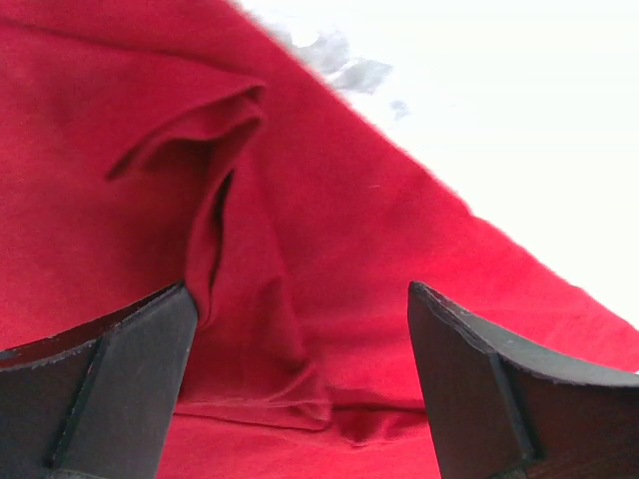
Q: From the camera, how far is the spot at pixel [588, 234]? (in centimeters) Number only.
A: 26.3
Q: depth of the spot at pixel [401, 271]
(in centimeters) Number only.
A: 20.2
Q: What depth would a depth sensor at the camera report for the spot at pixel [337, 418]? (in centimeters) Number only.
A: 22.0
Q: depth from camera for the spot at pixel [144, 276]
(in centimeters) Number only.
A: 14.8
Q: depth from camera for the spot at pixel [76, 305]
(in centimeters) Number only.
A: 14.3
